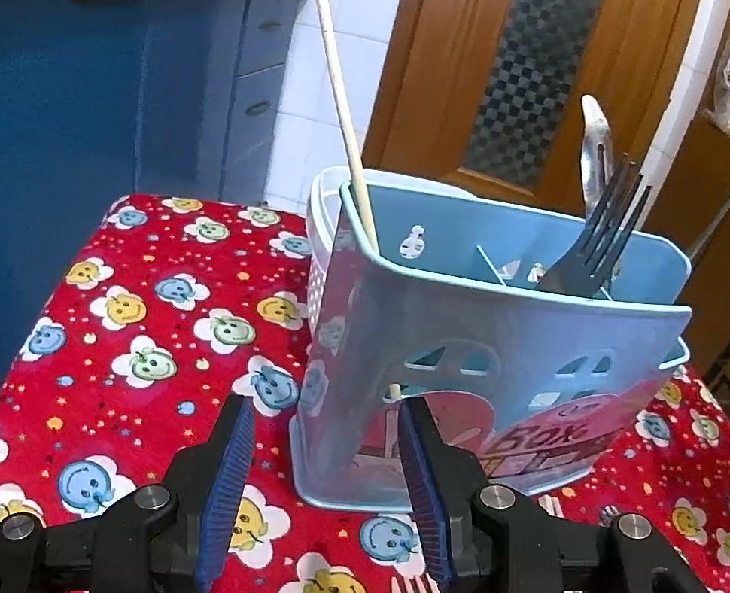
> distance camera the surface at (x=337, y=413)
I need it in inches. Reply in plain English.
The range from the camera to the surface at (x=337, y=413) is 6.8 inches.
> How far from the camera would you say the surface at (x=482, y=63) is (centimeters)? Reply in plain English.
The camera sees the surface at (x=482, y=63) at a depth of 120.2 centimeters.
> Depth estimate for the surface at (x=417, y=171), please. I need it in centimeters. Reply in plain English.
Relative to the camera, the surface at (x=417, y=171) sits at a depth of 142.2 centimeters.
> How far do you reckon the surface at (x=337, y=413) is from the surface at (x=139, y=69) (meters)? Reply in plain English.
Between the surface at (x=337, y=413) and the surface at (x=139, y=69), the distance is 0.676 meters.
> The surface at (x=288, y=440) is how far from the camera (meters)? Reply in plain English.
The surface at (x=288, y=440) lies at roughly 0.238 meters from the camera.
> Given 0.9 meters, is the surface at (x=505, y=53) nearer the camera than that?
no
